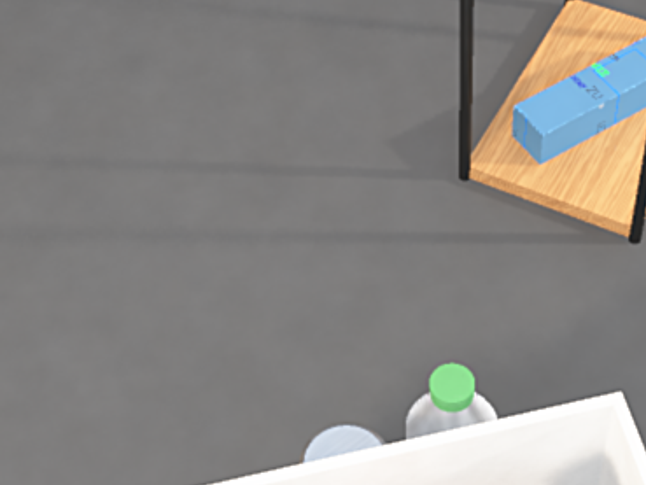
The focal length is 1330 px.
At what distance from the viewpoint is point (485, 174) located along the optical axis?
1.23 m

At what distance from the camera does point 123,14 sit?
141.0 cm

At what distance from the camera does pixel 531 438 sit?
2.800 feet

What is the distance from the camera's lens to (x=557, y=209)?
1210mm

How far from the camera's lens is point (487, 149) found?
4.068ft

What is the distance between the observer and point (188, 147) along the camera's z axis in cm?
129.1

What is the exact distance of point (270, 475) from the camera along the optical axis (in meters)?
0.83
